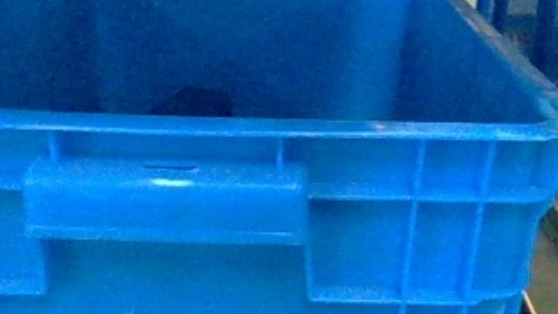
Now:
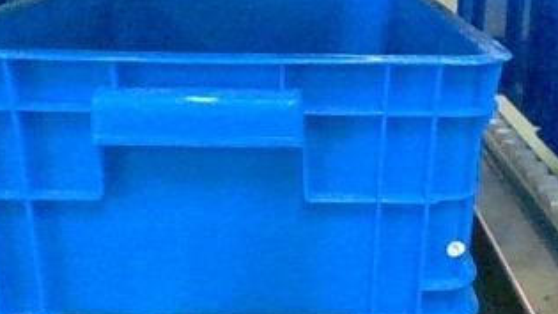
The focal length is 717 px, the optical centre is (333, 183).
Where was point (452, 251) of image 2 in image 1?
out of view
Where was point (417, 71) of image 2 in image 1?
[460, 147]
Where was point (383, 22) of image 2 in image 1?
[402, 19]
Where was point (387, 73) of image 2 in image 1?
[420, 150]
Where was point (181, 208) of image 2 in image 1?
[149, 304]
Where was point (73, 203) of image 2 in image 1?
[10, 296]
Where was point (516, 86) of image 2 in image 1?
hidden
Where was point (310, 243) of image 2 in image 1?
out of view
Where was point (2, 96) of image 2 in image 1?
out of view
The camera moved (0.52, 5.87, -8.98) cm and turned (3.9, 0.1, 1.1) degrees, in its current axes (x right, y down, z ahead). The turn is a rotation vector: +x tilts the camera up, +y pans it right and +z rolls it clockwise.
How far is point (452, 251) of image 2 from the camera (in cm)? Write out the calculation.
Same point in image 1: out of view, so can't triangulate
Depth ≈ 40.3 cm
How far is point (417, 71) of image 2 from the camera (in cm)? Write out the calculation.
Same point in image 1: (460, 147)
Lens distortion: small
Without the rotation = (460, 147) rotated by (-3.9, -0.1, -1.1) degrees = (458, 193)
Parallax in y = 193 - 71 = 122 px
Pixels from centre = 193 - 183 = 10 px
Depth = (focal length × move down - pixels from centre × move ahead) / parallax = (717 × 5.87 - 10 × (-8.98)) / 122 = (4208.79 - (-89.8)) / 122 = 4298.59 / 122 = 35.2 cm
